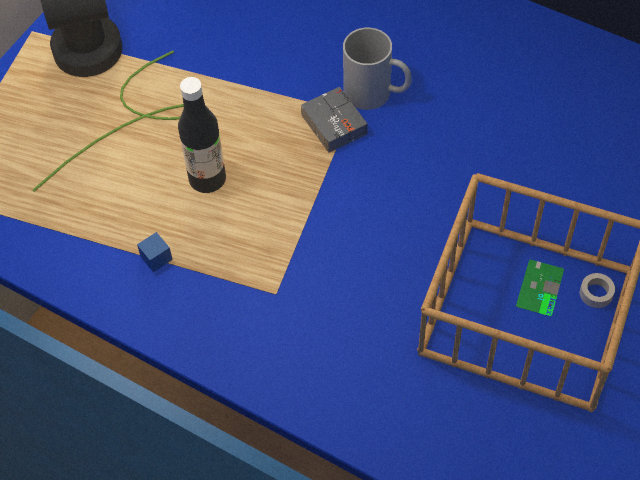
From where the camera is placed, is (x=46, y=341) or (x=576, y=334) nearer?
(x=46, y=341)

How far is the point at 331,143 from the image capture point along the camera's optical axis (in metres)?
1.945

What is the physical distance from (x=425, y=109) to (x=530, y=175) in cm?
20.9

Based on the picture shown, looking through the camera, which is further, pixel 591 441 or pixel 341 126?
pixel 341 126

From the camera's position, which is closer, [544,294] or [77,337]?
[544,294]

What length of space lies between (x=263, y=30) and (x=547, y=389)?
0.807 metres

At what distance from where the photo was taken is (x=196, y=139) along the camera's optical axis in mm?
1810

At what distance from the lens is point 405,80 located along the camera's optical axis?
196.5 cm

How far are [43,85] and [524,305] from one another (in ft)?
2.892

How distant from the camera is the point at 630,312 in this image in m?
1.798

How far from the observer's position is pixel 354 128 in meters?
1.951

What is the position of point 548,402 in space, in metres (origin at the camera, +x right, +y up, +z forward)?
(0.323, -0.230, 1.726)

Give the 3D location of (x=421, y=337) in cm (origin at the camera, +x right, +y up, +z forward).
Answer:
(14.3, -13.7, 171.9)

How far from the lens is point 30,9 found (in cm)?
233.6

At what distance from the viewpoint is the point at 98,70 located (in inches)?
80.67

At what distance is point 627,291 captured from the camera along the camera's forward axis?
1.663 m

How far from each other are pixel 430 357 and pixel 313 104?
47.9 cm
